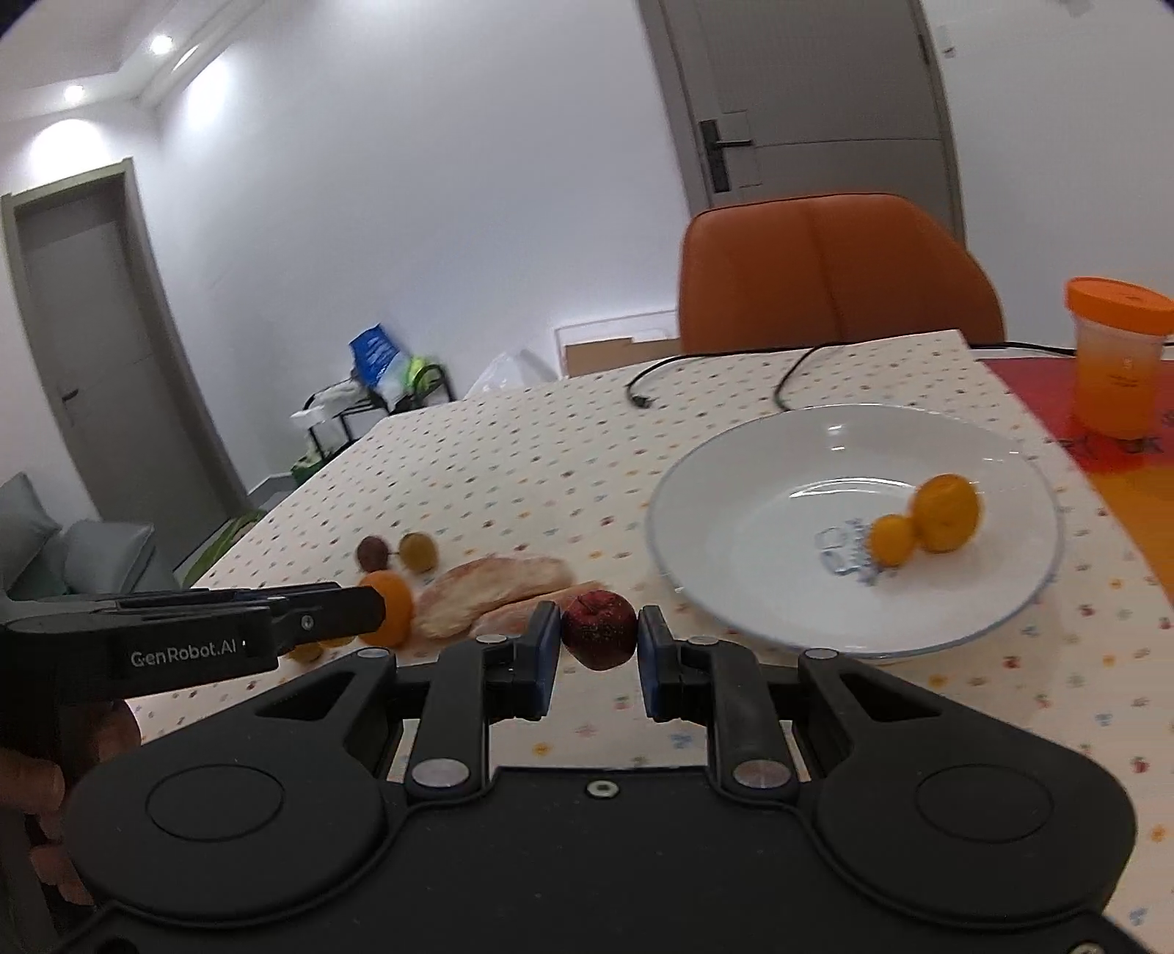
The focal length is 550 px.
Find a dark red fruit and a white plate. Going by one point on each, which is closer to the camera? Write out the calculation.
Dark red fruit: pixel (601, 621), depth ≈ 12.9 cm
White plate: pixel (760, 521), depth ≈ 29.4 cm
Depths: 12.9 < 29.4
Answer: dark red fruit
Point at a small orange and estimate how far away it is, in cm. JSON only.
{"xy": [890, 538], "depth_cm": 23.2}
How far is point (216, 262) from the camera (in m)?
1.973
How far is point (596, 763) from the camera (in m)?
0.193
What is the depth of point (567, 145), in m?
1.512
